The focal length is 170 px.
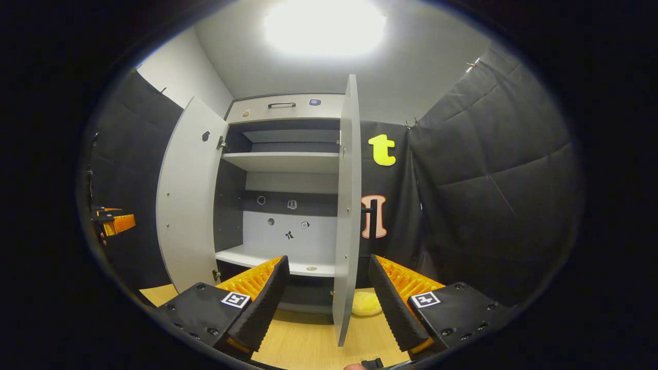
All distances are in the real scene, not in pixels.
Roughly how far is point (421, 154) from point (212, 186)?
1.194 m

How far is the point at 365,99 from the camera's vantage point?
1.310 metres

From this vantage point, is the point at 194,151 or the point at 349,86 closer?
the point at 349,86

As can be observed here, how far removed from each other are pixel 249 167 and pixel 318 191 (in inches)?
13.97

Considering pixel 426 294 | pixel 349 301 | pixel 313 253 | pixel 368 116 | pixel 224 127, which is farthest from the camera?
pixel 368 116

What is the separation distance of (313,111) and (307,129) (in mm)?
110

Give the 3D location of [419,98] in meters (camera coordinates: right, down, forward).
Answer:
(0.819, -0.934, 1.143)

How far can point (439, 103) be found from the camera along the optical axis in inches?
30.54

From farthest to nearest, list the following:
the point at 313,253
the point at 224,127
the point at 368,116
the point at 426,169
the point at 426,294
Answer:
the point at 368,116 → the point at 426,169 → the point at 313,253 → the point at 224,127 → the point at 426,294

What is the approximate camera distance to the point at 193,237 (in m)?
0.388

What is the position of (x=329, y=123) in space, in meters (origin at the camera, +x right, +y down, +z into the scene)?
(-0.001, -0.290, 0.598)

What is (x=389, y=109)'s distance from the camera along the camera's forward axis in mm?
1326

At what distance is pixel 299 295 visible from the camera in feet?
2.065

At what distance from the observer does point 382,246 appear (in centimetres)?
103.1

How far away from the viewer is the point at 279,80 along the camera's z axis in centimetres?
130.6

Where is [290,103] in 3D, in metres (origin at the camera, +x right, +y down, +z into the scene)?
(-0.160, -0.390, 0.573)

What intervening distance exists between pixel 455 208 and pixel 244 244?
1.068 meters

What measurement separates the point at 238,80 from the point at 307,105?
1.645m

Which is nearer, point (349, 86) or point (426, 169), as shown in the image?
point (349, 86)

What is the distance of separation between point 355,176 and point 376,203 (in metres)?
0.878

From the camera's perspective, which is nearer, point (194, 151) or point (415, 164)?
point (194, 151)

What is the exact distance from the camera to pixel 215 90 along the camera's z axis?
1427 millimetres

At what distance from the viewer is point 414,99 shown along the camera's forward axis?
1172 millimetres
